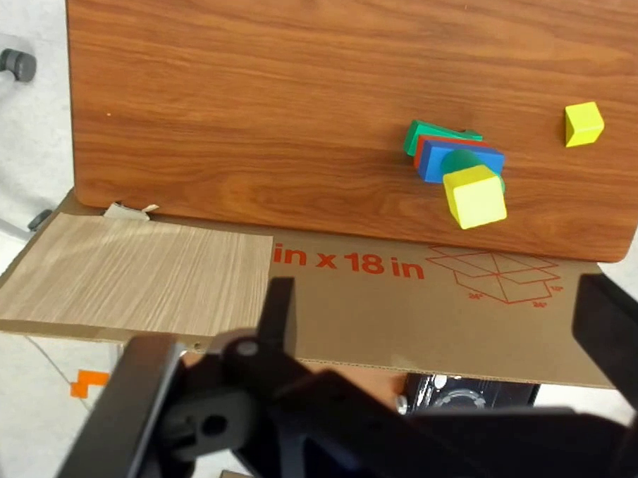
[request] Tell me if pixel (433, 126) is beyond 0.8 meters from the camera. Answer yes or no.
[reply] No
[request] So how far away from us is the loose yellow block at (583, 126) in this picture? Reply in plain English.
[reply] Somewhere near 0.485 meters.
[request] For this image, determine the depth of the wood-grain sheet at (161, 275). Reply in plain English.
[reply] 0.491 meters from the camera.
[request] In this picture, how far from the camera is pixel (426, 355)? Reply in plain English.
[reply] Approximately 0.453 meters.
